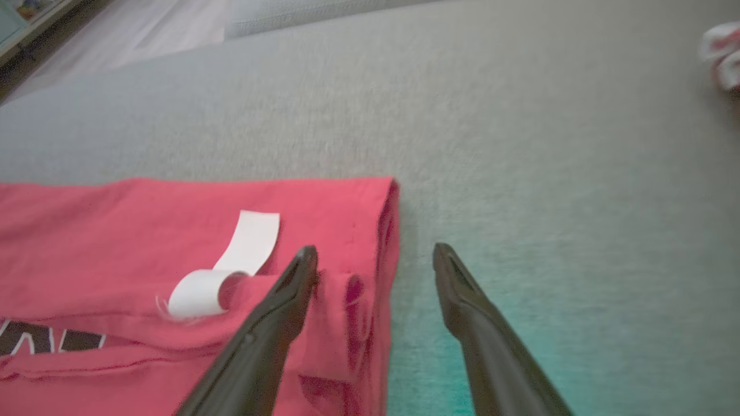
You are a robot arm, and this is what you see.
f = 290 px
Which is the more faraway one, the surface at (91, 133) or the surface at (534, 298)?
The surface at (91, 133)
How far does the camera sit from the surface at (262, 43)?
About 27.7cm
More than 40cm between the camera and the surface at (437, 104)? (Y/N)
N
The surface at (175, 85) is how far from the camera?
About 25.0cm
